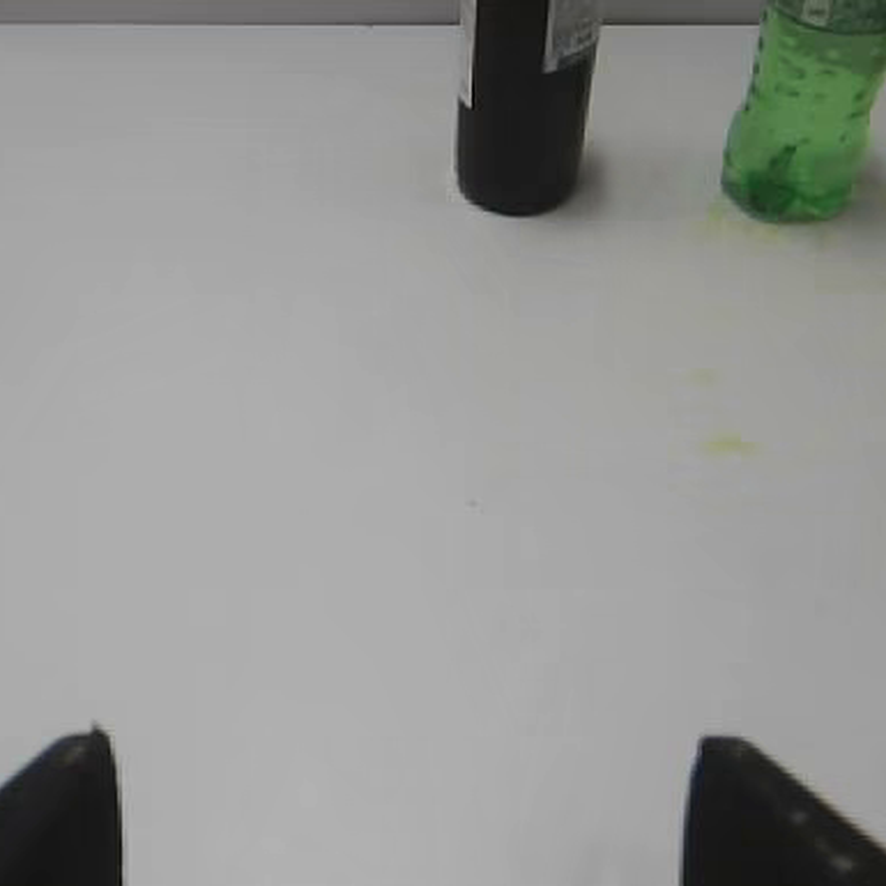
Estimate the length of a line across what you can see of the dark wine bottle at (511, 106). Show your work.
Physical span ≈ 6.2 cm
Edge pixels: (459, 104), (588, 109)
Span in pixels = √((588 - 459)² + (109 - 104)²) = 129 px
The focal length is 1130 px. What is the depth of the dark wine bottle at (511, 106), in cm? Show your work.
Distance from the camera = focal length · physical span / span in pixels = 1130 · 6.2 / 129 = 54.3 cm
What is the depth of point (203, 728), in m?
0.395
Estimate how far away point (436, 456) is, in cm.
47.5
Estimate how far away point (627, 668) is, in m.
0.409
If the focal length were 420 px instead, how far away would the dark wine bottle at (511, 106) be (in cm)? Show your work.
Distance from the camera = focal length · physical span / span in pixels = 420 · 6.2 / 129 = 20.2 cm
